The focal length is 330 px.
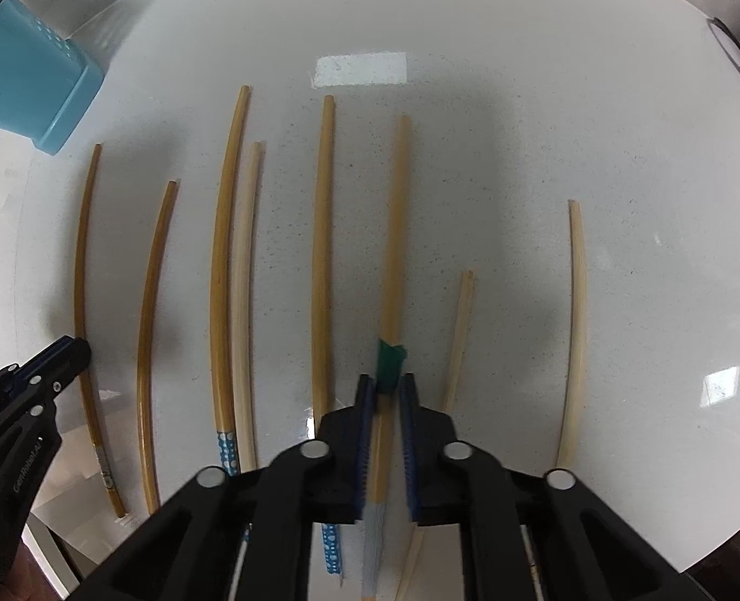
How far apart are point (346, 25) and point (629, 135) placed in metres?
0.16

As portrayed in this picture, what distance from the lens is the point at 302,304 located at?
0.13 metres

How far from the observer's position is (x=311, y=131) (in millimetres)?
132

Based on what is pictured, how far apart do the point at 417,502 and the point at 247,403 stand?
0.316ft

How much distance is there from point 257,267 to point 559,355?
13.3cm

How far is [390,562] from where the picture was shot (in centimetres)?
12.9

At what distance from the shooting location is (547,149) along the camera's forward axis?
12.3cm

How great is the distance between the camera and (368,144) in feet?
0.42

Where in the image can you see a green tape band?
[389,367]

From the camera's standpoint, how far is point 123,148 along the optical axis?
142 mm

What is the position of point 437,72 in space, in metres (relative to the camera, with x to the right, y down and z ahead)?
(0.030, -0.107, 0.127)

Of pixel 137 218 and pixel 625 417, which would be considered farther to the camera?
pixel 137 218

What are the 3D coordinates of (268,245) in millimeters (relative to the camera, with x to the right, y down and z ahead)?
(-42, -23, 133)

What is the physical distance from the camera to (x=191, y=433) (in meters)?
0.14

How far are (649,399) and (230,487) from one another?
0.18m

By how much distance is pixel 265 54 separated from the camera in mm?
134
